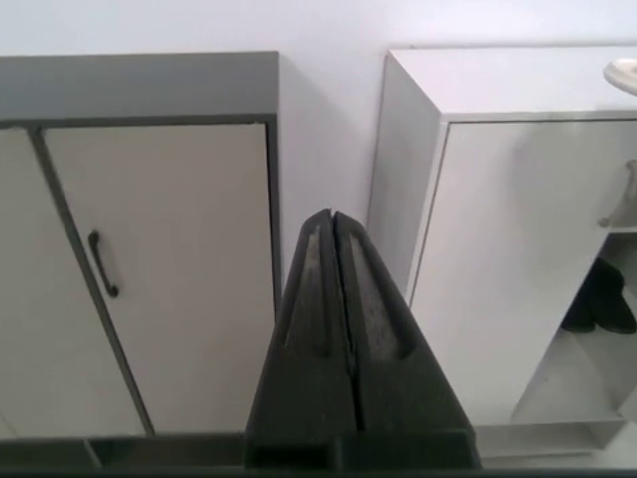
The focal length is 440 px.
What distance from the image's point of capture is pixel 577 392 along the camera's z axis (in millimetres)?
910

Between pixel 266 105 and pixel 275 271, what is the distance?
0.712 ft

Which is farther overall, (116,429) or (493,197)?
(116,429)

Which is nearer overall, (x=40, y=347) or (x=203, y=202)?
(x=203, y=202)

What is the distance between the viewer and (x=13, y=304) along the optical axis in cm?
58.4

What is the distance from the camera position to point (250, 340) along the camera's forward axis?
662 millimetres

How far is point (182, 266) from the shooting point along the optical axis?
1.858ft

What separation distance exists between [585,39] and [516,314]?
0.448 m

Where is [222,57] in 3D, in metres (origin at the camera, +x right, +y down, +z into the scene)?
(-0.143, -0.271, 0.647)

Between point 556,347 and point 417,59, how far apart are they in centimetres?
72.4

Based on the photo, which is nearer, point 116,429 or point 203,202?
point 203,202

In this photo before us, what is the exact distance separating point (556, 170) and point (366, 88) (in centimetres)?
33.5

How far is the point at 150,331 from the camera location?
2.083 ft

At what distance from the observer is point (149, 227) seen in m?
0.527

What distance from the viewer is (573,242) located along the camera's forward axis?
0.583m

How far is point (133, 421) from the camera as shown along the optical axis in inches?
30.37

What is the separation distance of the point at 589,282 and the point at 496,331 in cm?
28.5

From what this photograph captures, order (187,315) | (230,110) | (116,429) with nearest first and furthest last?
1. (230,110)
2. (187,315)
3. (116,429)

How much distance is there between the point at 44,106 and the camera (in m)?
0.471

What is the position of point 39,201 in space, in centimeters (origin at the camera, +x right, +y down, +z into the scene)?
(-32.5, -4.4, 49.2)

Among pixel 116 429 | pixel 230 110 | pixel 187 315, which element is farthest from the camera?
pixel 116 429

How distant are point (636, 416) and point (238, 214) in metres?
0.856

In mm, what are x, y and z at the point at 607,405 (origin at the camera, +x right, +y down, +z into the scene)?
(575, 333, 887)
